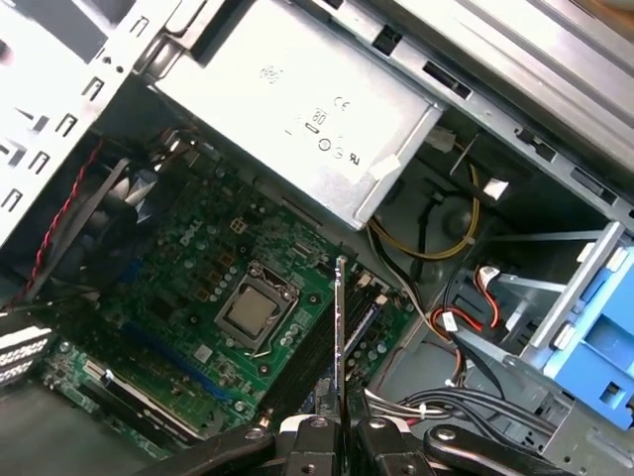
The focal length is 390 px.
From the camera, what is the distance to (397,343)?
13.99 inches

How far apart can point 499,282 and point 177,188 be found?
9.80 inches

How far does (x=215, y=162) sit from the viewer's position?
34.7 cm

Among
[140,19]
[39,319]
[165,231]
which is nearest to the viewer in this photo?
[140,19]

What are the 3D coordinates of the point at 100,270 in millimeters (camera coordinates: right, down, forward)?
(-144, 18, 262)

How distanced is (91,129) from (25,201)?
4.7cm

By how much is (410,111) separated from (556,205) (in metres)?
0.11

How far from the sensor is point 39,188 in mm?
186

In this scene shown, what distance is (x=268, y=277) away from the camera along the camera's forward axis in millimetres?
342

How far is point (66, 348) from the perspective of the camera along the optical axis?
340 millimetres

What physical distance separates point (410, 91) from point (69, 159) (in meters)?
0.18

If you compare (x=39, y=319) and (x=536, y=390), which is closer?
(x=39, y=319)

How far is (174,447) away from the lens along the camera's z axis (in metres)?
0.34

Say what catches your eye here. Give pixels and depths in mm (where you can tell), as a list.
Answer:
- processor socket (254,312): 338 mm
- ram (340,337)

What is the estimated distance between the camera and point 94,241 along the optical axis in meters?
0.23

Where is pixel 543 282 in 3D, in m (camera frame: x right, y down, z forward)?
(0.137, 0.023, 0.235)

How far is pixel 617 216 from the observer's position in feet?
0.65
